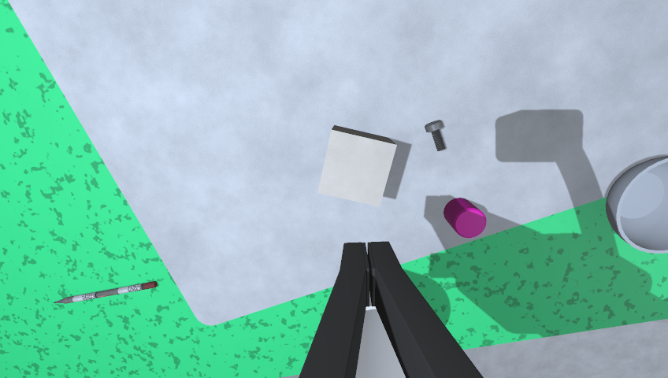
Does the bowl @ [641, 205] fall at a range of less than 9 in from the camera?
no
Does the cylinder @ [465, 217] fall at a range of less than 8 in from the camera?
no
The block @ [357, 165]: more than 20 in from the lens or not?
no
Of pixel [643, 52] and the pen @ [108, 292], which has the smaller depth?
pixel [643, 52]
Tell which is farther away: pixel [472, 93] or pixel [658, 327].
pixel [658, 327]
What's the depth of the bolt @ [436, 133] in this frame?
10.9 in
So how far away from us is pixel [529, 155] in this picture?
11.4 in
